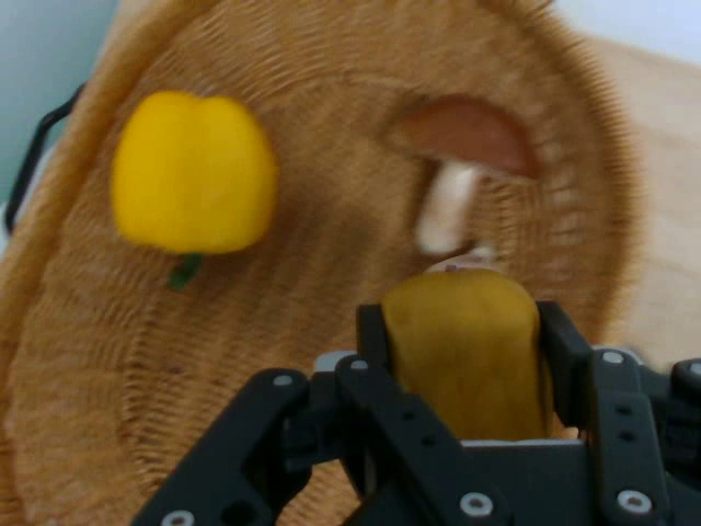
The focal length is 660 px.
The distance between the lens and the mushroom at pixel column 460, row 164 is 33 centimetres.
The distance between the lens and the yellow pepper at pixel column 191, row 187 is 31 centimetres.
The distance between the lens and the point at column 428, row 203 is 35 centimetres.
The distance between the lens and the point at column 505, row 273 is 36 centimetres.
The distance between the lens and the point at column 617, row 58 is 38 centimetres.
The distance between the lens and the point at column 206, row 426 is 36 centimetres.
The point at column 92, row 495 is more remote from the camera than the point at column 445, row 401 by 17 centimetres.
